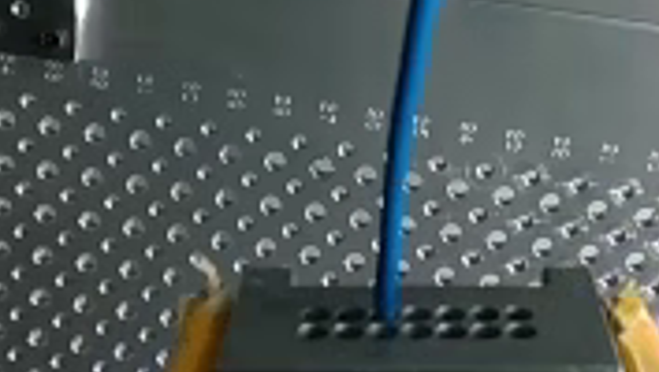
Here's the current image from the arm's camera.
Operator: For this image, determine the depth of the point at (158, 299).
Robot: 50.9 centimeters
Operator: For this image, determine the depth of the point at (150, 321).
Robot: 51.3 centimeters
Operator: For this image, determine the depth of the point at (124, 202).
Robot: 50.0 centimeters
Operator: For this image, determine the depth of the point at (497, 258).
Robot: 48.0 centimeters
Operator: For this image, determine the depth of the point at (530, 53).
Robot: 45.5 centimeters
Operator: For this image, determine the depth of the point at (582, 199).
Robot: 46.7 centimeters
